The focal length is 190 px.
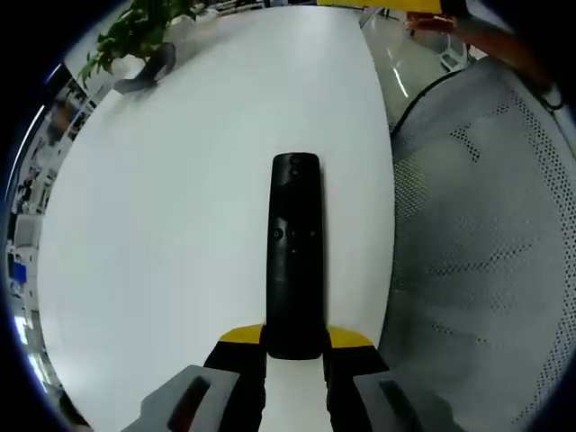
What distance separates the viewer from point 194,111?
0.189 meters

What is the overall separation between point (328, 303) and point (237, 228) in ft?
0.297

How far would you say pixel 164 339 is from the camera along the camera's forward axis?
0.122m

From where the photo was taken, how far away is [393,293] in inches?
5.11

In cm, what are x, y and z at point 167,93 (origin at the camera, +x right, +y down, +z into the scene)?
(-23.7, -25.1, 21.5)

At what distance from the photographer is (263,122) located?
0.571 ft

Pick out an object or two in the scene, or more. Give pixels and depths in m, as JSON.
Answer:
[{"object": "white table", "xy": [162, 225], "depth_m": 0.150}, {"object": "slim black remote control", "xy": [294, 256], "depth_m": 0.113}]

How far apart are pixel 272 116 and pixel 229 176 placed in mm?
83

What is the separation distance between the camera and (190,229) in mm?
147

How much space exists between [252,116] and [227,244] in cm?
14.1

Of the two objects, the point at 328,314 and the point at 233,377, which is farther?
the point at 328,314

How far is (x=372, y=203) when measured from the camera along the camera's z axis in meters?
0.145

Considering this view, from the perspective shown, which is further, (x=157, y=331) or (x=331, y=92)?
(x=331, y=92)

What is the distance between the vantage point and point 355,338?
87 mm

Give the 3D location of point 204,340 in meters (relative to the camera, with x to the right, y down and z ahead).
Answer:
(-0.076, 0.090, 0.124)

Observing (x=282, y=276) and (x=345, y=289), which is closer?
(x=282, y=276)

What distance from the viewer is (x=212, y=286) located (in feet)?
0.443

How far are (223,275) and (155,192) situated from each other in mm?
125
